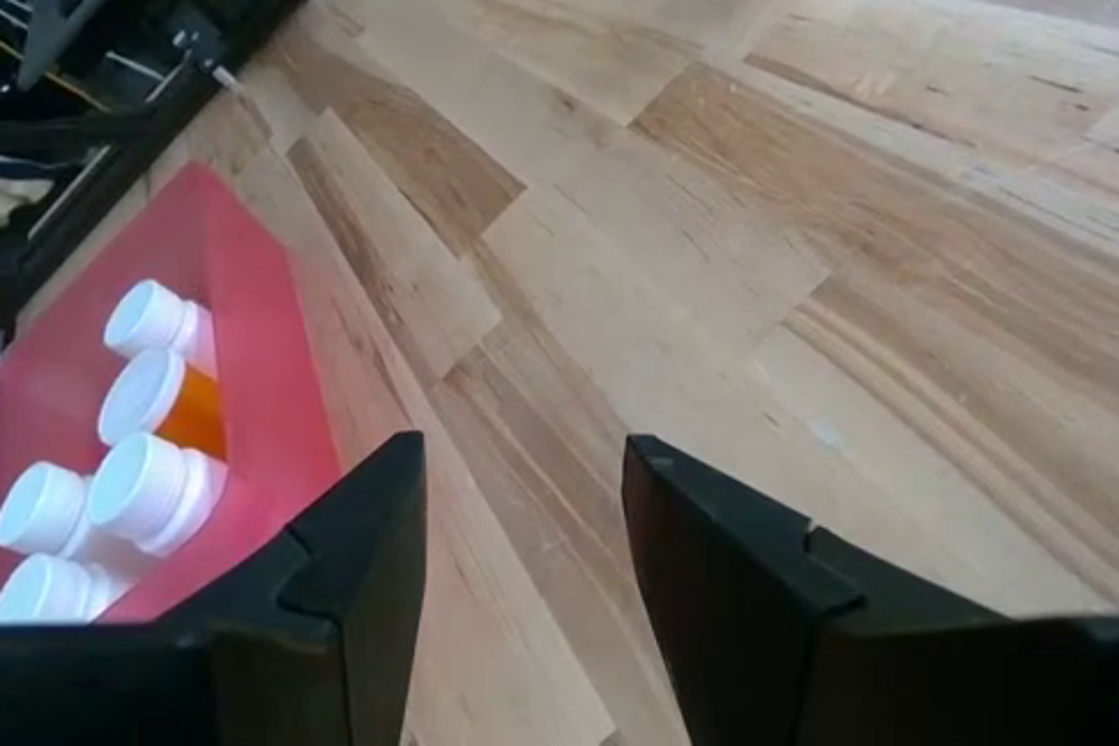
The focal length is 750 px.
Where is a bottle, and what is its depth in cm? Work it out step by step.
Position in the image: (157, 489)
Edges: (131, 540), (178, 447)
Span in pixels = √((178 - 131)² + (540 - 447)²) = 104 px
True span ≈ 3.5 cm
Distance = focal length · true span / span in pixels = 750 · 3.5 / 104 = 25.2 cm
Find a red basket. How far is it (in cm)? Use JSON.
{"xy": [270, 378], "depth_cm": 30.3}
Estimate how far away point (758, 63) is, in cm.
27.9
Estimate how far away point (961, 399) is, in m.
0.180
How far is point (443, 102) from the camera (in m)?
0.415
